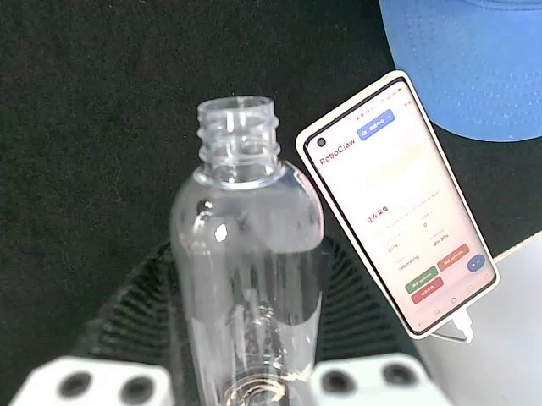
With the camera unmoved, the horizontal direction the phone must move in to be centred is left.
the on-screen vertical direction for getting the blue cap at pixel column 466, row 59 to the phone is down
